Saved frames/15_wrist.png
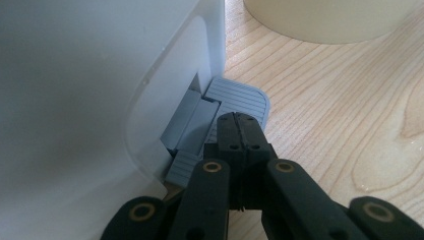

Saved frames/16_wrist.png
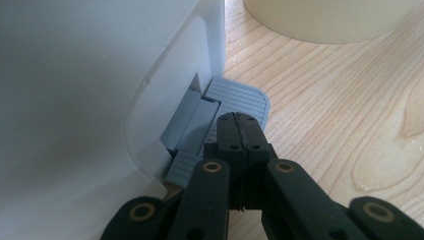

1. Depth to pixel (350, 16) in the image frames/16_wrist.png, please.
Roughly 136 millimetres from the viewpoint.
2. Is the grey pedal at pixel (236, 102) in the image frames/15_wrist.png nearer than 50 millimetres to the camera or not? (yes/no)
no
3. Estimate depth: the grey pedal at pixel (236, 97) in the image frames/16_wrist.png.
The camera is 129 millimetres from the grey pedal at pixel (236, 97) in the image frames/16_wrist.png.
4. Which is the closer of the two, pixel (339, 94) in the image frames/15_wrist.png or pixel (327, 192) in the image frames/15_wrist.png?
It looks like pixel (327, 192) in the image frames/15_wrist.png is nearer.
